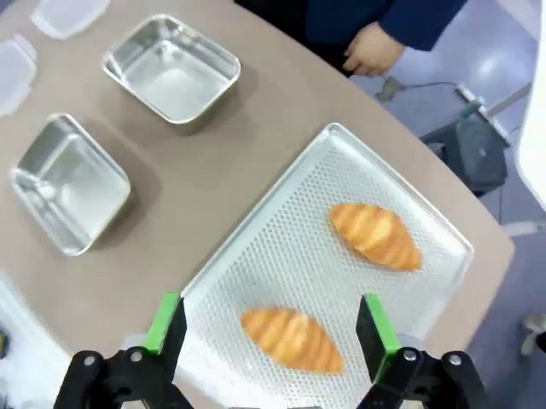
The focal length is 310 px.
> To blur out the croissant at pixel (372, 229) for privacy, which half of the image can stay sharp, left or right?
left
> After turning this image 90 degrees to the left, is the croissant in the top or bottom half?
top
